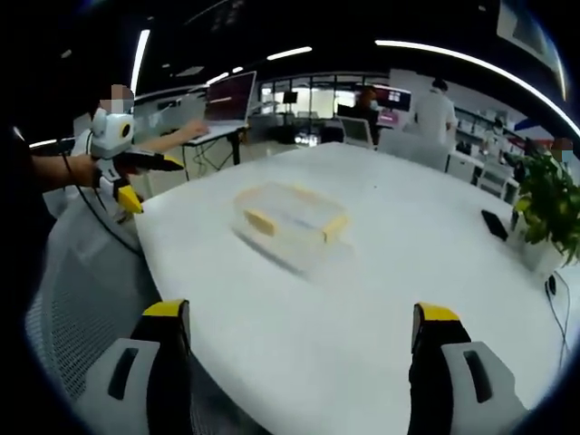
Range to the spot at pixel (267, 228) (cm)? About 26.5 centimetres
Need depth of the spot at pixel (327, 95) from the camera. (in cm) About 417.6 centimetres
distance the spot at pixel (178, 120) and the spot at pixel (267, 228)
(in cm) About 545.7 centimetres
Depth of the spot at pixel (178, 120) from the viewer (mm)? About 3859 millimetres
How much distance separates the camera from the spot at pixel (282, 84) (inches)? About 177.0 inches
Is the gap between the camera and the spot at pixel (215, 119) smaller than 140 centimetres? Yes
